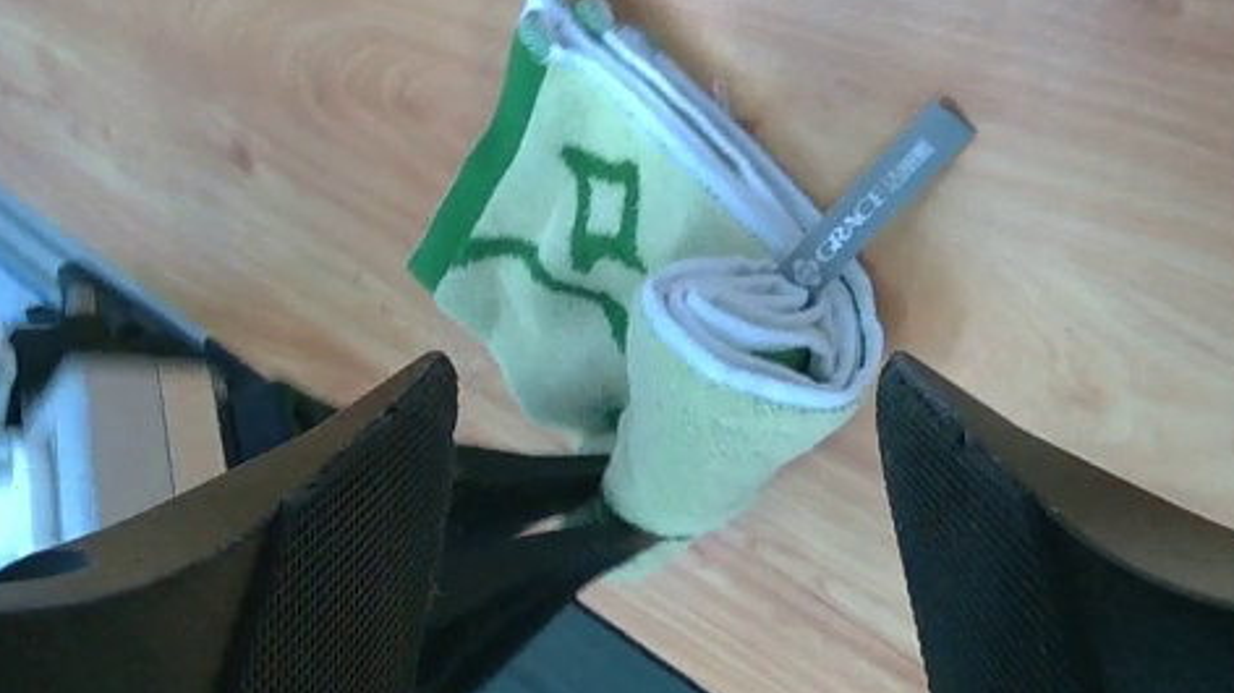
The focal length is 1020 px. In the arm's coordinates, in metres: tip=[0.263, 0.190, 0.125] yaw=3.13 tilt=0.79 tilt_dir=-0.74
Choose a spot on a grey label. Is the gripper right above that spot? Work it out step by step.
Grey label: pixel (939, 132)
Going straight down, the gripper lands at: (968, 176)
Offset right in the image ≈ -0.006 m
Offset up in the image ≈ 0.010 m
Image right, in the arm's axes = (cos(yaw), sin(yaw)) = (cos(3.13), sin(3.13)) = (-1.000, 0.012)
Image up, in the arm's axes = (-sin(yaw), cos(yaw)) = (-0.012, -1.000)
Move = offset right · image right + offset up · image up = -0.006 · (-1.000, 0.012) + 0.010 · (-0.012, -1.000) = (0.006, -0.010) m
New position = tip + move = (0.263, 0.190) + (0.006, -0.010) = (0.269, 0.180) m
Distance to move = √(0.006² + (-0.010)²) = 0.012 m
Lined up (within 0.02 m)? 0.012 < 0.02, so yes
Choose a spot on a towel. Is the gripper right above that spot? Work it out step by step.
Towel: pixel (610, 236)
Going straight down, the gripper lands at: (968, 176)
Offset right in the image ≈ -0.097 m
Offset up in the image ≈ -0.033 m
Image right, in the arm's axes = (cos(yaw), sin(yaw)) = (cos(3.13), sin(3.13)) = (-1.000, 0.012)
Image up, in the arm's axes = (-sin(yaw), cos(yaw)) = (-0.012, -1.000)
Move = offset right · image right + offset up · image up = -0.097 · (-1.000, 0.012) + (-0.033) · (-0.012, -1.000) = (0.097, 0.032) m
New position = tip + move = (0.263, 0.190) + (0.097, 0.032) = (0.360, 0.222) m
Distance to move = √(0.097² + 0.032²) = 0.102 m
Lined up (within 0.02 m)? 0.102 ≥ 0.02, so no
